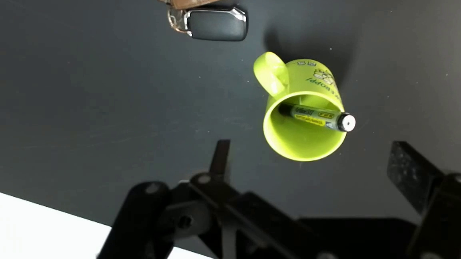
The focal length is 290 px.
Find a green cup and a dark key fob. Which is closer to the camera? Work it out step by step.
Green cup: pixel (297, 82), depth ≈ 30.1 cm
Dark key fob: pixel (212, 24), depth ≈ 34.3 cm
Comparison: 30.1 < 34.3
Answer: green cup
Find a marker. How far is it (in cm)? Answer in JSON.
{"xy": [338, 120], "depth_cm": 27.4}
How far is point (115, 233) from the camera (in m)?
0.09
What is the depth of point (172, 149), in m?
0.47
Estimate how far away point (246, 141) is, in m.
0.44
